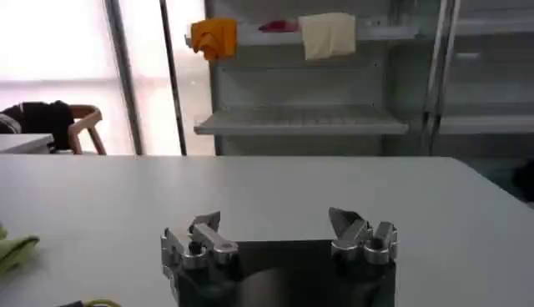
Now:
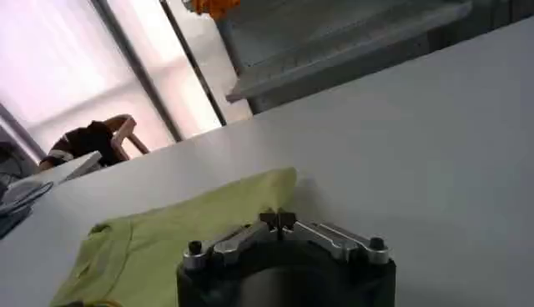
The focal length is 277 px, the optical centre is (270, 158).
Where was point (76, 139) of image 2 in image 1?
[32, 112]
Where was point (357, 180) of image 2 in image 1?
[247, 235]
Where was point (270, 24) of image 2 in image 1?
[256, 80]
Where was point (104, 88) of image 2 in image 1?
[84, 75]
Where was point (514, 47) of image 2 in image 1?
[398, 175]
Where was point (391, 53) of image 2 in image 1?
[347, 140]
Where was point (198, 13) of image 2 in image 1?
[195, 51]
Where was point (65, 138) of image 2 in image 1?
[20, 107]
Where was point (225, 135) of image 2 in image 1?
[173, 165]
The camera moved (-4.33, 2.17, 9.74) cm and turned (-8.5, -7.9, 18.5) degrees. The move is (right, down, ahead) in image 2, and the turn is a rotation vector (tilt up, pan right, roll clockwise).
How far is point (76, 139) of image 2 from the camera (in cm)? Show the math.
Same point in image 1: (32, 112)
Lens distortion: small
Corrected for the turn = (32, 112) rotated by (8.5, 7.9, -18.5) degrees = (80, 143)
Parallax in x = 80 - 76 = 4 px, too small to triangulate
Depth: about 171.6 cm
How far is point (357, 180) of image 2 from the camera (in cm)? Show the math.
Same point in image 1: (247, 235)
Lens distortion: small
Corrected for the turn = (247, 235) rotated by (8.5, 7.9, -18.5) degrees = (303, 190)
Parallax in x = 303 - 357 = -54 px
Pixels from centre = 303 - 270 = 33 px
Depth = (focal length * move right - pixels from centre * move ahead) / parallax = (277 * (-4.33) - 33 * 9.74) / (-54) = (-1199.41 - 321.42) / (-54) = -1520.83 / (-54) = 28.2 cm
